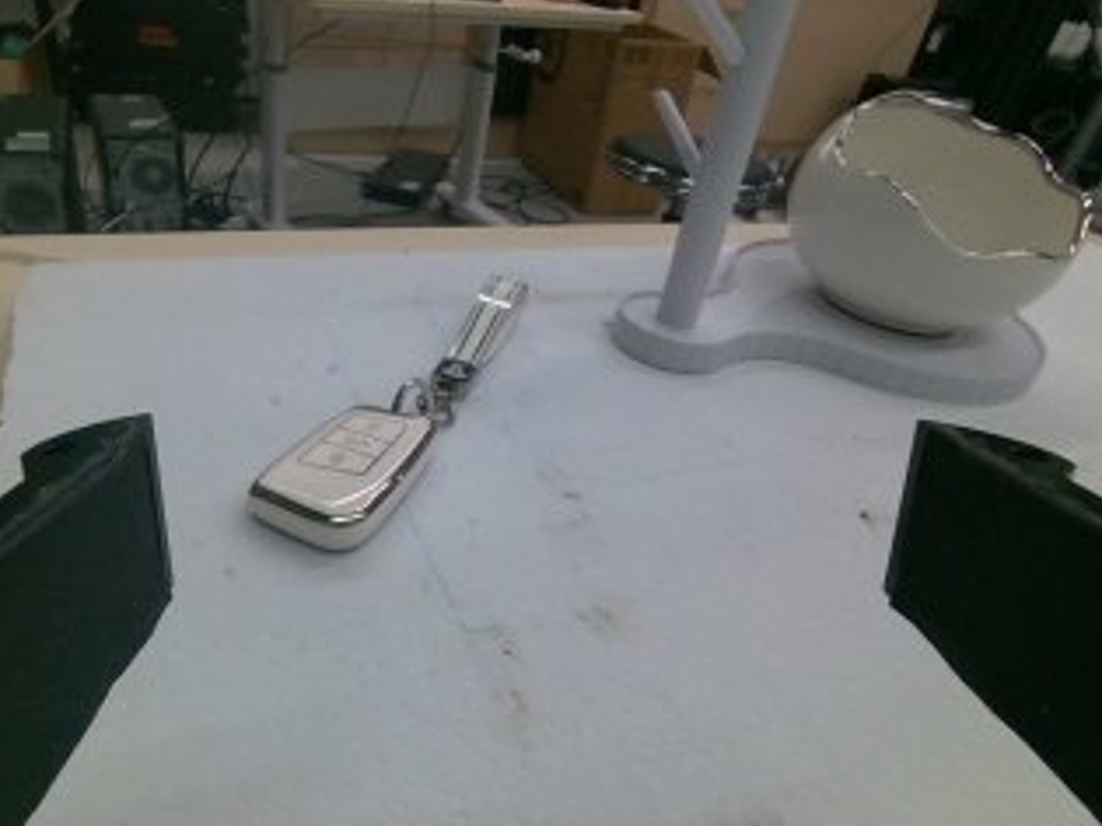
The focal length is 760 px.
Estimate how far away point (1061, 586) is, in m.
0.070
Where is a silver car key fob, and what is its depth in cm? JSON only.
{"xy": [330, 491], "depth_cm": 24.3}
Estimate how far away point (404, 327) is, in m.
0.364
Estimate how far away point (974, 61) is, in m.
3.010
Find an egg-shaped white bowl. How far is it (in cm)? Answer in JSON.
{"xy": [918, 218], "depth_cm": 34.5}
